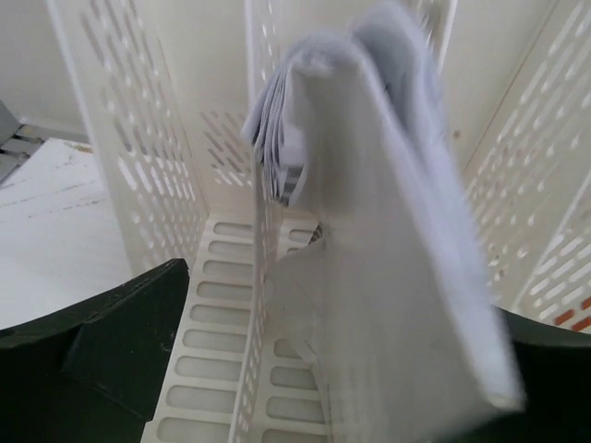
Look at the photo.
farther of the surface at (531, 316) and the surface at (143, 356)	surface at (531, 316)
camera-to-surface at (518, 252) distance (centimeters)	22
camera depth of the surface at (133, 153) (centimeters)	22
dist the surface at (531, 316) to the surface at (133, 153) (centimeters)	35
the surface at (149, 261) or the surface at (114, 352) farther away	surface at (149, 261)
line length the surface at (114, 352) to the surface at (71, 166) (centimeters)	43
